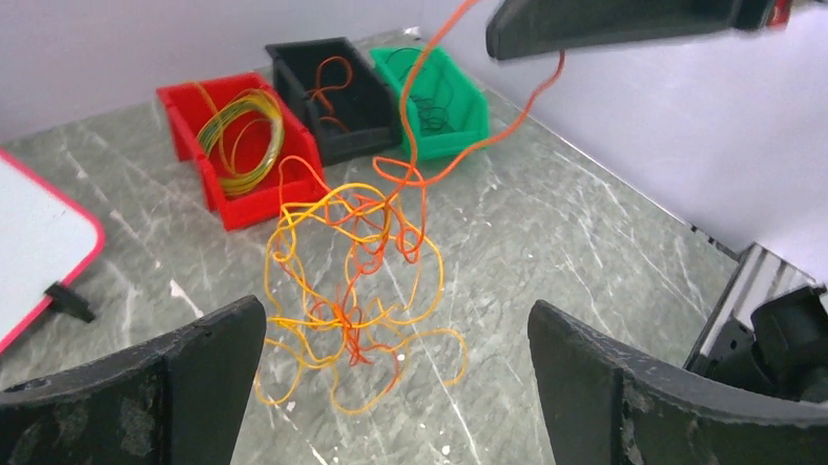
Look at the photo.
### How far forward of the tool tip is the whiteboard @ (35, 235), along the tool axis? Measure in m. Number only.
0.160

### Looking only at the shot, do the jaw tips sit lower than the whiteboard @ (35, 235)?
yes

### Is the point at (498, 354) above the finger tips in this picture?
no

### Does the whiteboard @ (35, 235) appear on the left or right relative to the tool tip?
left

